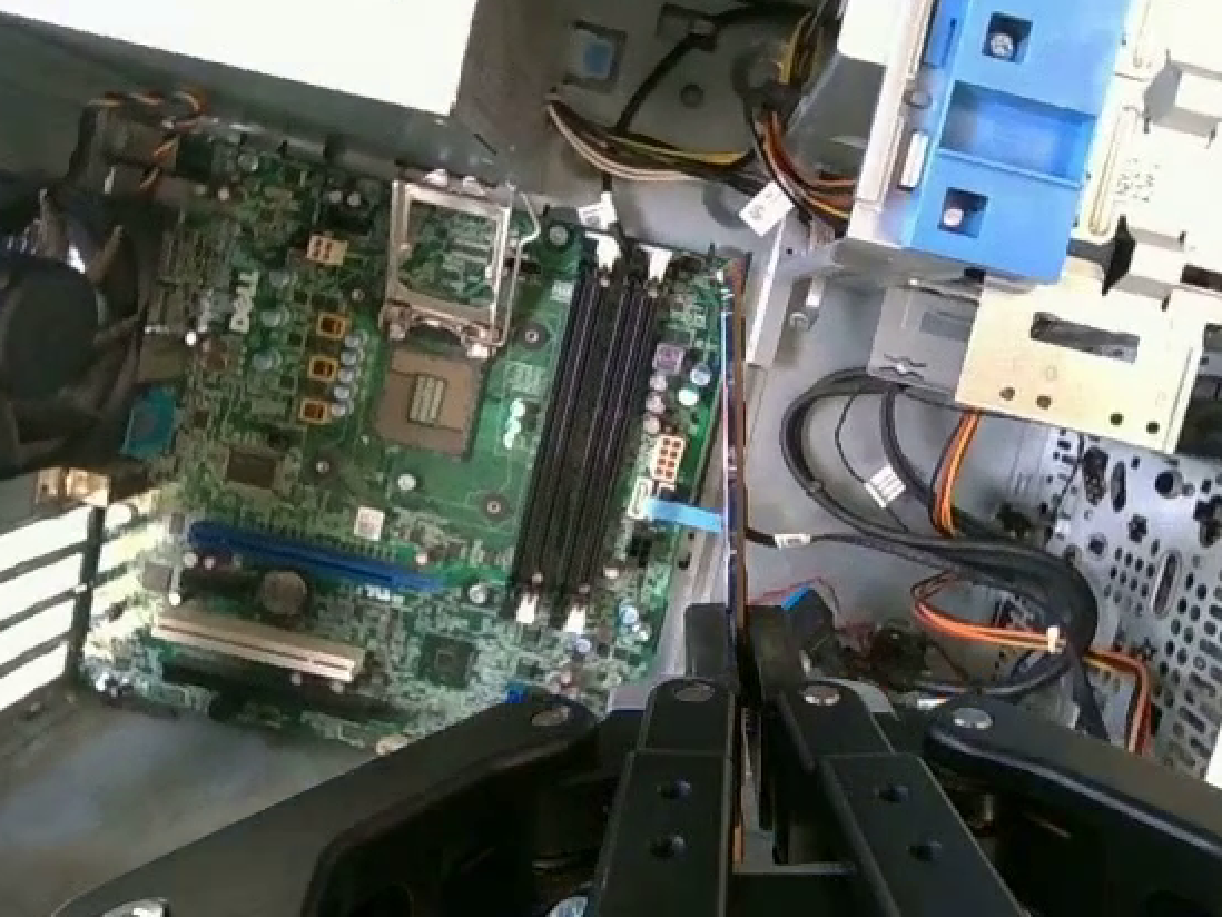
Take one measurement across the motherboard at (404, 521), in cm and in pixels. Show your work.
Real size: about 24.5 cm
Opposite edges: (363, 743), (467, 185)
Size in pixels = sqrt((467 - 363)^2 + (743 - 185)^2) = 568 px
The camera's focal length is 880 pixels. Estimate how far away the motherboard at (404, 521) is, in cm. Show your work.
Distance = focal length * real size / size in pixels = 880 * 24.5 / 568 = 38.0 cm
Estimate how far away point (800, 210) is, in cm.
33.6
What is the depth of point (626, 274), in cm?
35.7
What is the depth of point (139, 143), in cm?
31.9
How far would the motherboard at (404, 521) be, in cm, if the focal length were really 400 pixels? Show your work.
Distance = focal length * real size / size in pixels = 400 * 24.5 / 568 = 17.3 cm
